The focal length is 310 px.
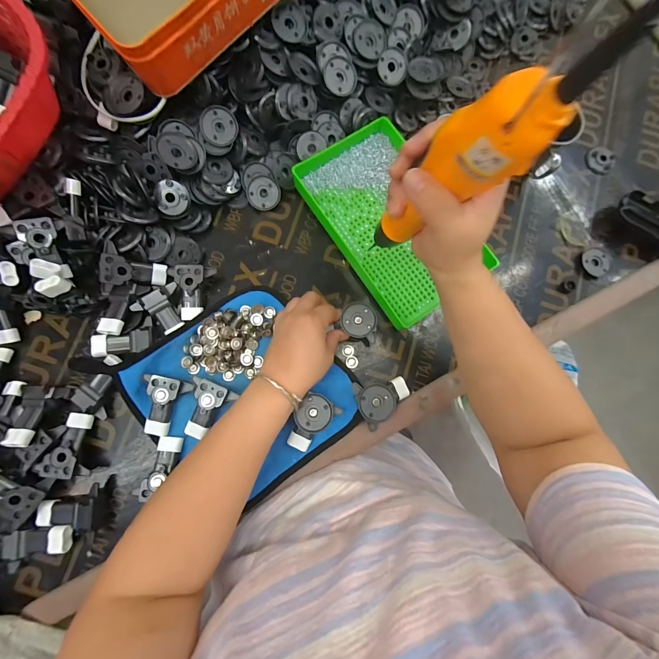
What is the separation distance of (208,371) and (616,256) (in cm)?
57.0

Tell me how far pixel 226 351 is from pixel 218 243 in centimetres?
14.5

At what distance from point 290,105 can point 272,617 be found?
0.50 metres

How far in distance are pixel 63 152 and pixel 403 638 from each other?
525 mm

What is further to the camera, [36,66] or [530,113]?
[36,66]

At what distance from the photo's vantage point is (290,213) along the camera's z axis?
419mm

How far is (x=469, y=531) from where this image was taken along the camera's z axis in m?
0.24

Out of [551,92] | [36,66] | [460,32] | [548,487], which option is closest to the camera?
[551,92]

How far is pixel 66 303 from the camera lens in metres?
0.35

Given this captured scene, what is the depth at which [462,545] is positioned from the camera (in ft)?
0.75

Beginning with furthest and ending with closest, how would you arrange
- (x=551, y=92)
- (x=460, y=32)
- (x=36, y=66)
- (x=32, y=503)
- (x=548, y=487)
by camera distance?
1. (x=460, y=32)
2. (x=32, y=503)
3. (x=36, y=66)
4. (x=548, y=487)
5. (x=551, y=92)

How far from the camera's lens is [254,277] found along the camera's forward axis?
402 millimetres

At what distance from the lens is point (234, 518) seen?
270 millimetres

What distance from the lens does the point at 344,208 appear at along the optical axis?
1.348ft

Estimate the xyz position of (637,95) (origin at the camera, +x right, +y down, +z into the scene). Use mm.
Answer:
(468, -356, 475)

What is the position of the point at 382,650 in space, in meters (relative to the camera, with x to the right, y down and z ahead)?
(0.030, 0.182, 0.177)

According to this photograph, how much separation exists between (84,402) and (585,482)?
0.47 m

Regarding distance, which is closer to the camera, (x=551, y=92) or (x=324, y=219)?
(x=551, y=92)

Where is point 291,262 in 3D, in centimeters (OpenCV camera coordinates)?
(-5.0, -8.7, 40.8)

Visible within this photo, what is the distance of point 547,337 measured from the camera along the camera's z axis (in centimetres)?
40.2

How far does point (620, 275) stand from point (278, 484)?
1.726 ft

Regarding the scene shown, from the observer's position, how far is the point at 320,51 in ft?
1.25

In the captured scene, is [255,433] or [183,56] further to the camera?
[183,56]
